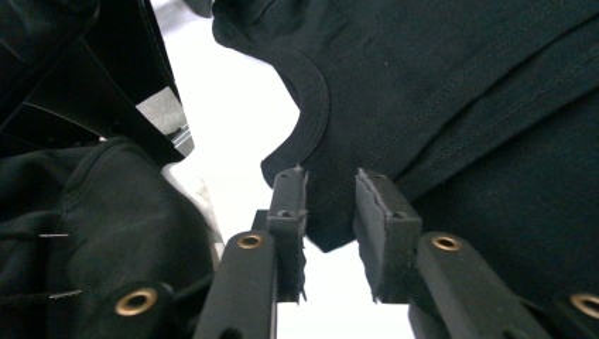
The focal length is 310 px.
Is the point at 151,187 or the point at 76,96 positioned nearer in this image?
the point at 151,187

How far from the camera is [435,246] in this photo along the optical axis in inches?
2.55

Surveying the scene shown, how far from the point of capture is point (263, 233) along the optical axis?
0.232 ft

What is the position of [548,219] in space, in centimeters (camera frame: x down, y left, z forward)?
(1.5, -7.3, 8.9)

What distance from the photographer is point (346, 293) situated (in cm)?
13.2

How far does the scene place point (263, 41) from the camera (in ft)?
0.757

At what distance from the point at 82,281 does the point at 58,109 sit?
0.265m

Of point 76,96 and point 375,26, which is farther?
point 76,96

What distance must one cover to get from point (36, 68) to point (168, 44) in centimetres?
13.0

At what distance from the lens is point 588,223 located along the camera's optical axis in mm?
86

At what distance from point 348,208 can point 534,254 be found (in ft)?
0.203

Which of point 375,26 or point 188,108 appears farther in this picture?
point 188,108

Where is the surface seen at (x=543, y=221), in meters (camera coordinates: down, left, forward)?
(0.015, -0.071, 0.089)

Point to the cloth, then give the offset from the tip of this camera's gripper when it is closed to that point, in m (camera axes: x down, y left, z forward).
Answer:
[458,85], offset (-0.040, -0.054, 0.008)

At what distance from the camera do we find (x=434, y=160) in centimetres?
11.0

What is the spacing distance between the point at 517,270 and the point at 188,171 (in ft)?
0.996

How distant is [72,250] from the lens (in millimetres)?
259

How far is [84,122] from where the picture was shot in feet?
1.366
